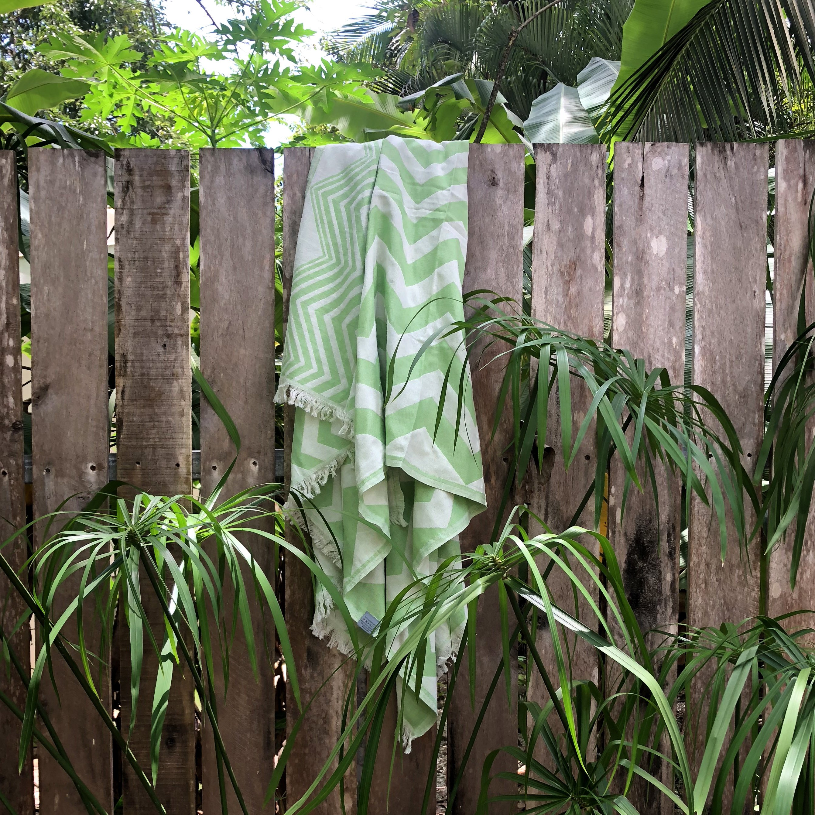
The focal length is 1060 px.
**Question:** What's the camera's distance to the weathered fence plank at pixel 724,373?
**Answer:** around 7.5 feet

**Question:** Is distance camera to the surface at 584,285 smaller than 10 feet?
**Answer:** yes

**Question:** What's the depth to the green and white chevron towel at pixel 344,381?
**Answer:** around 7.2 feet

